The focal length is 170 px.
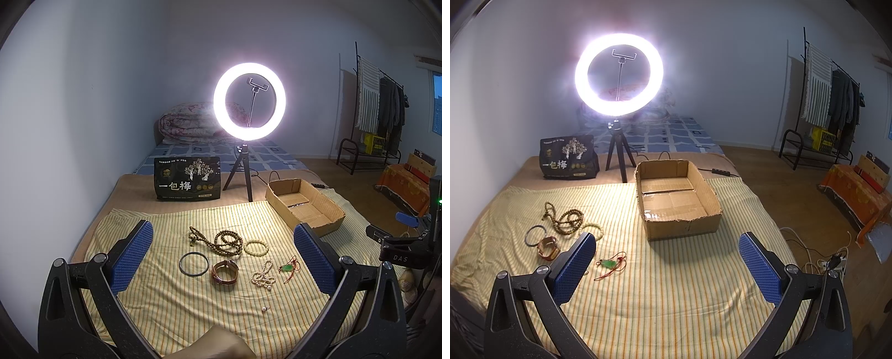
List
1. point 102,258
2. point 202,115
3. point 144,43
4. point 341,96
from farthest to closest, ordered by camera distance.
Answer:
point 341,96
point 202,115
point 144,43
point 102,258

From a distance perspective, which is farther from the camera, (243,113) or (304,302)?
(243,113)

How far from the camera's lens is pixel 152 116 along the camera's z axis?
1.184 meters

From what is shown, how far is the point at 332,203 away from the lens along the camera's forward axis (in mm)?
472

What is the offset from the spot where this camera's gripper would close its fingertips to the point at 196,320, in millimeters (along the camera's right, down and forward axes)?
(-46, 236, 97)

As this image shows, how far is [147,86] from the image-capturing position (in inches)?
39.39

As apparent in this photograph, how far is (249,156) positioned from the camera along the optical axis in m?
1.081

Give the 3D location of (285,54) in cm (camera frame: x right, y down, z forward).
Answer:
(72.5, -136.0, 147.7)

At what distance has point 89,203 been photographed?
441 millimetres

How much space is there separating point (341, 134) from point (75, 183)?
2.740 meters

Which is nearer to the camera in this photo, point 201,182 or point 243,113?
point 201,182

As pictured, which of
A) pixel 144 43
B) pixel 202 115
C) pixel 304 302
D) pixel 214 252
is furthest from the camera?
pixel 202 115

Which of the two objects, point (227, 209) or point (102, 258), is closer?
point (102, 258)

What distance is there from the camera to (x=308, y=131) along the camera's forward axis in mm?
1918

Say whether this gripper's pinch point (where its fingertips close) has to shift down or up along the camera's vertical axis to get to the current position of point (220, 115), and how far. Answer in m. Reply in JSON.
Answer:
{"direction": "up", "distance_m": 0.210}

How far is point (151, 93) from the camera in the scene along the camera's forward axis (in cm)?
111.4

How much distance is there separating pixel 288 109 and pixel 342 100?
3.007 ft

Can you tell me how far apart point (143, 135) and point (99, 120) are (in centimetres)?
51.9

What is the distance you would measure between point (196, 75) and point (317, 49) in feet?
5.089

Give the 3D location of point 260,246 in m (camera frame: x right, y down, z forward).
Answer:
(0.100, 0.187, 0.404)

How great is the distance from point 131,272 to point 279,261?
375 mm

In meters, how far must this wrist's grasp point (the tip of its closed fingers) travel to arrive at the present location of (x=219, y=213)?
0.411

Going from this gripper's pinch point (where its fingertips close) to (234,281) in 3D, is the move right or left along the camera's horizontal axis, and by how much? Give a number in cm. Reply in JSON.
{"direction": "right", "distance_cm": 2.6}

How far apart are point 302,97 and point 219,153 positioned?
1.386m

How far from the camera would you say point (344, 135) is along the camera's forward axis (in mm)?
1954

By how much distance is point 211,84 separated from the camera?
158.1cm

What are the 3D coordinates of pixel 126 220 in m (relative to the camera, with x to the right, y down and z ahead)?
(-0.296, 0.144, 0.460)
